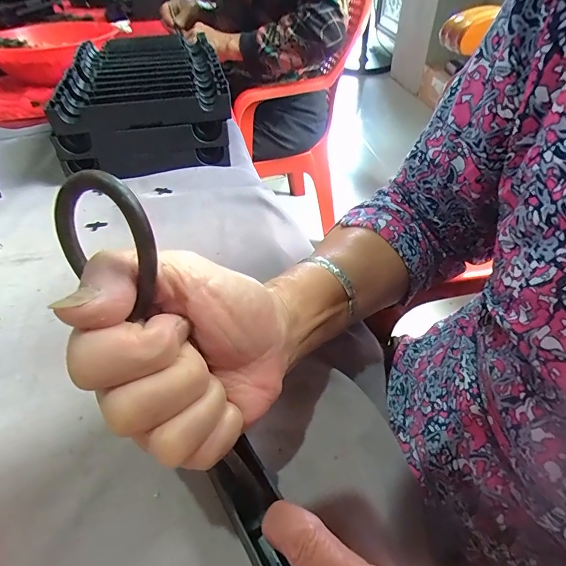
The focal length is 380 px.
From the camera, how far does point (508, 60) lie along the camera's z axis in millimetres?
202

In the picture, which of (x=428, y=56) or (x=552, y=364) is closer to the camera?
(x=552, y=364)

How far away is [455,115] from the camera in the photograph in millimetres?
251

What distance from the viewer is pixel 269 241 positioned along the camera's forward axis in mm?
395

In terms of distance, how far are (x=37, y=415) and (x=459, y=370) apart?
0.288m

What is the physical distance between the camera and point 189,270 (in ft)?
0.501

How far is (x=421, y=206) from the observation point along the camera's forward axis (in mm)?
294

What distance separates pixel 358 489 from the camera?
0.210 meters

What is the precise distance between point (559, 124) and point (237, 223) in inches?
11.00

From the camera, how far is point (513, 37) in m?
0.199

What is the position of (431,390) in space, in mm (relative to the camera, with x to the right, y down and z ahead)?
(114, 83, 291)

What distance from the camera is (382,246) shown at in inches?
11.16

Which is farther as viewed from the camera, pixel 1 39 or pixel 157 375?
pixel 1 39

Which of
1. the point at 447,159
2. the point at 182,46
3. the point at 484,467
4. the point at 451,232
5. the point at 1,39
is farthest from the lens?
the point at 1,39

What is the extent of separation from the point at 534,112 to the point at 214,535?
0.910 ft

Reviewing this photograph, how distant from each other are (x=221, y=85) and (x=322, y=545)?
0.460 meters

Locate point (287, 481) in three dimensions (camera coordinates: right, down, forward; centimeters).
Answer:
(0.3, 11.1, 21.3)

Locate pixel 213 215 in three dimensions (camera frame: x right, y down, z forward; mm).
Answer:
(-72, -70, 395)

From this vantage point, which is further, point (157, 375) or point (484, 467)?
point (484, 467)

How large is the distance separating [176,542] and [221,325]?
0.125 m

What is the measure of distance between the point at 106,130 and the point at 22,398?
11.83 inches

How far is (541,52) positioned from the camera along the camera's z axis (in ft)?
0.613

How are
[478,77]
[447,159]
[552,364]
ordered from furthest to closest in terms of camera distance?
[447,159], [478,77], [552,364]
